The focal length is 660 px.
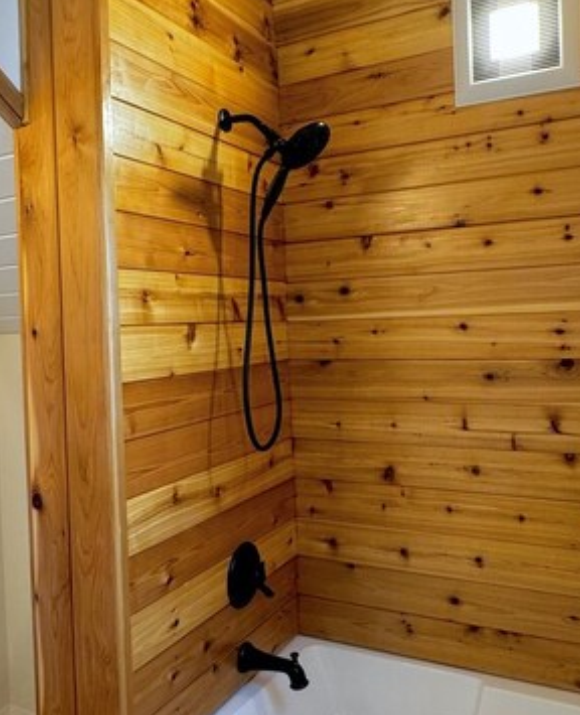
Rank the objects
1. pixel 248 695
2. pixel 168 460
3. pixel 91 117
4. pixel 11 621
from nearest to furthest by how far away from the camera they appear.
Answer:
pixel 91 117, pixel 168 460, pixel 248 695, pixel 11 621

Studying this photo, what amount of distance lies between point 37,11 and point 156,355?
31.5 inches

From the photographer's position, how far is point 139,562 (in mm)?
1470

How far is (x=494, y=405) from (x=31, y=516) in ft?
3.77

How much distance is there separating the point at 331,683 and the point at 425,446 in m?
0.73

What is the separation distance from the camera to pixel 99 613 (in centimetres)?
143

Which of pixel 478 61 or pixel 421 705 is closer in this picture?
pixel 478 61

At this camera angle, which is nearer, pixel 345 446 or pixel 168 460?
pixel 168 460

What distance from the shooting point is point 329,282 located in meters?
1.94

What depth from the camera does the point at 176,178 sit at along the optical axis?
1.53 m

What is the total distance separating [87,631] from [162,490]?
308mm

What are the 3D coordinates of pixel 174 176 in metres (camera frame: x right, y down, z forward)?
(-0.28, -0.44, 1.52)

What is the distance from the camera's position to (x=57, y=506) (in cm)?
145

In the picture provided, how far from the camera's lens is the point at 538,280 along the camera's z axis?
1652mm

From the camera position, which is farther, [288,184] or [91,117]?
[288,184]

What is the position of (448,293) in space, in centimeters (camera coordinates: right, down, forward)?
(42, -19, 177)

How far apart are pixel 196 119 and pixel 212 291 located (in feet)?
1.43

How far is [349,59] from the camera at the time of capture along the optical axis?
1784 mm

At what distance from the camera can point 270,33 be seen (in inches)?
73.1

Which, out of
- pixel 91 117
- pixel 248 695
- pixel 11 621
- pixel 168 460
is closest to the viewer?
pixel 91 117

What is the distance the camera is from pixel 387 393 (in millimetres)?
1892

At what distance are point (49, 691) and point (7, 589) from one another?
1.21m

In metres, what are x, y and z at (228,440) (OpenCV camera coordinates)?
(-0.16, 0.20, 1.76)
